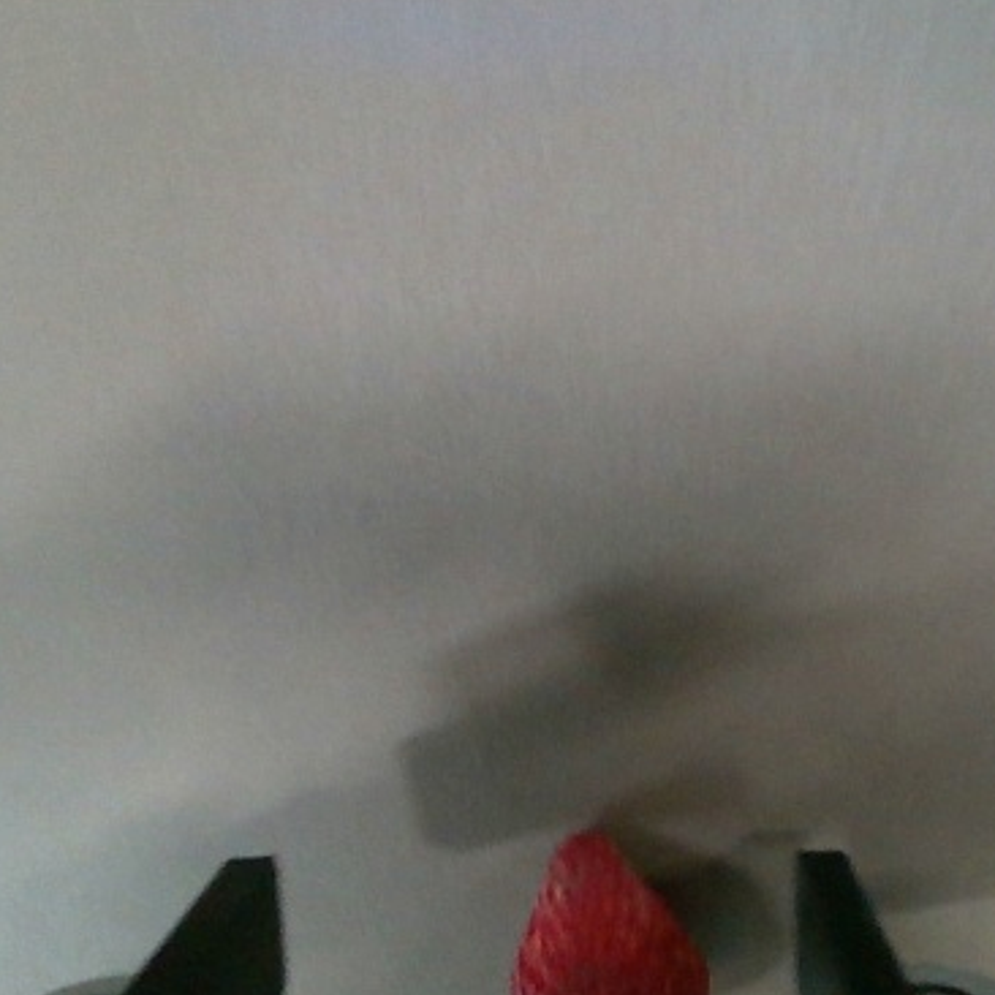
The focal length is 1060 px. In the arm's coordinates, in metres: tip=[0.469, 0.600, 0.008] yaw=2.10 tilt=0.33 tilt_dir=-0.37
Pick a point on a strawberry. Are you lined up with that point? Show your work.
Strawberry: at (610, 971)
Where the gripper would land: (538, 884)
Offset right in the image ~ 0.017 m
Offset up in the image ~ 0.005 m, after correcting for the viewing angle (in raw pixels, the point is below the landing spot)
Image right, in the arm's axes = (cos(yaw), sin(yaw)) = (cos(2.10), sin(2.10)) = (-0.505, 0.863)
Image up, in the arm's axes = (-sin(yaw), cos(yaw)) = (-0.863, -0.505)
Move = offset right * image right + offset up * image up = 0.017 * (-0.505, 0.863) + 0.005 * (-0.863, -0.505) = (-0.013, 0.012) m
Goal = tip + move = (0.469, 0.600) + (-0.013, 0.012) = (0.456, 0.612) m
Distance to move = sqrt((-0.013)**2 + 0.012**2) = 0.018 m
Lined up (within 0.02 m)? 0.018 < 0.02, so yes
